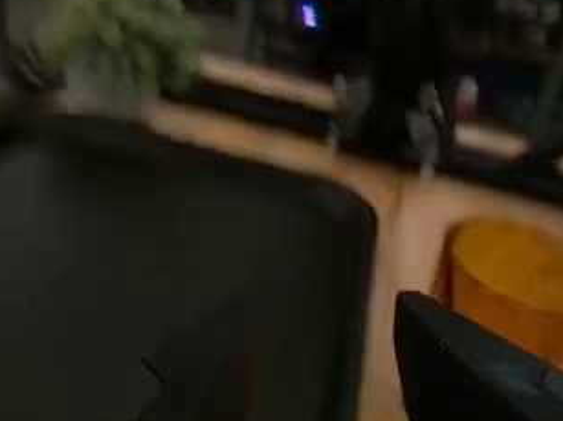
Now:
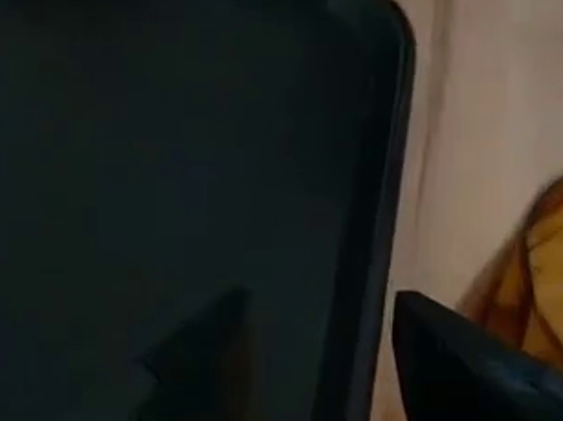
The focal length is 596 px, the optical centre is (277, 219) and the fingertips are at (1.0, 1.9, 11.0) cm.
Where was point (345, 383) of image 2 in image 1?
[341, 390]
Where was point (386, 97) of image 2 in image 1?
[356, 238]
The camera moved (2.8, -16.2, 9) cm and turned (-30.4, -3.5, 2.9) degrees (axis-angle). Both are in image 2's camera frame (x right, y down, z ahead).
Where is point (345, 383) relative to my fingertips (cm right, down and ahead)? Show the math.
Match in image 1: (341, 390)
Lens distortion: small
Corrected for the turn = (341, 390) rotated by (30.4, 3.5, -2.9) degrees = (379, 62)
Shift in y = 62 - 383 = -321 px
Pixels from centre = 62 - 219 = -157 px
Depth = (focal length × move down - pixels from centre × move ahead) / shift = (596 × (-16.2) - (-157) × 9) / (-321) = (-9655.2 - (-1413)) / (-321) = -8242.2 / (-321) = 25.7 cm
Right of the camera = (x - centre x) × depth / focal length = (345 - 277) × 25.7 / 596 = 2.9 cm
Down from the camera = (y - centre y) × depth / focal length = (383 - 219) × 25.7 / 596 = 7.1 cm
Offset = (right, down, depth) - fingertips = (2.9, 7.1, 25.7) - (1.0, 1.9, 11.0) = (1.9, 5.2, 14.7) cm
Would closing now pinch that exact spot? no
